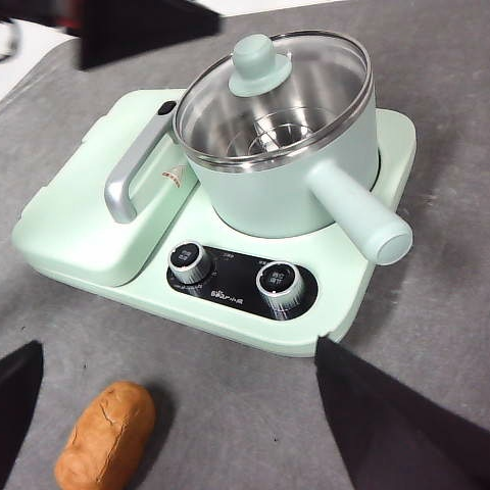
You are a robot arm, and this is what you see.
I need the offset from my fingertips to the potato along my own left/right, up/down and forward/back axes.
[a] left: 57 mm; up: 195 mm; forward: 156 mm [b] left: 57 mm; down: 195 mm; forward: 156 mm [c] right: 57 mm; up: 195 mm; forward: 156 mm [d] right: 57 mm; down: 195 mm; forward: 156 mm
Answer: b
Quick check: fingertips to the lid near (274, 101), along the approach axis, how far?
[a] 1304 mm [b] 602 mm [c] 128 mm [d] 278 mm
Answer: d
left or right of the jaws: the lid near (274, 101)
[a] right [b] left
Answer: a
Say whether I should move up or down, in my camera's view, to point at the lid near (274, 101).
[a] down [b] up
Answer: b
